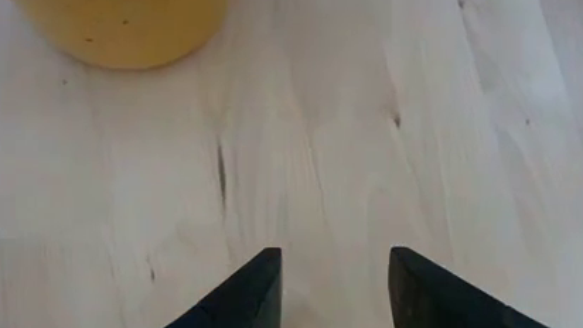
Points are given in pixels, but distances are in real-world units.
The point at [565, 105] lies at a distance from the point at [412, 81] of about 3.2 inches.
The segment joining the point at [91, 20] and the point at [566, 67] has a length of 9.0 inches.
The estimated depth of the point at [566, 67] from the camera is 9.5 inches.
